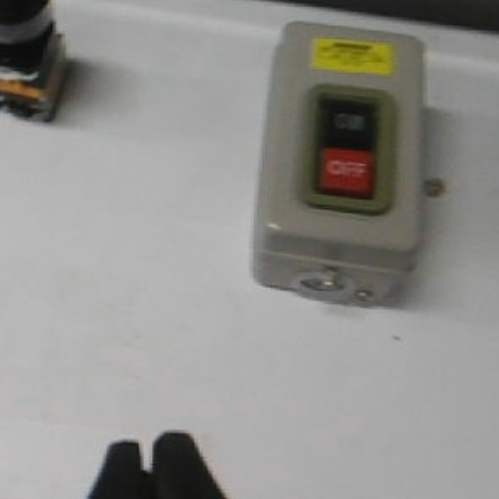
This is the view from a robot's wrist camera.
i wonder if the grey switch box is wider than 9 cm
Write 1 for yes and 0 for no. -> 0
camera to the grey switch box distance pls
(Unit: cm) Leave out the unit. -> 31
